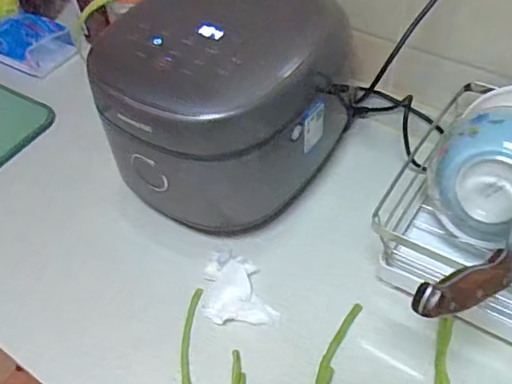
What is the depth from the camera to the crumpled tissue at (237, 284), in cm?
63.4
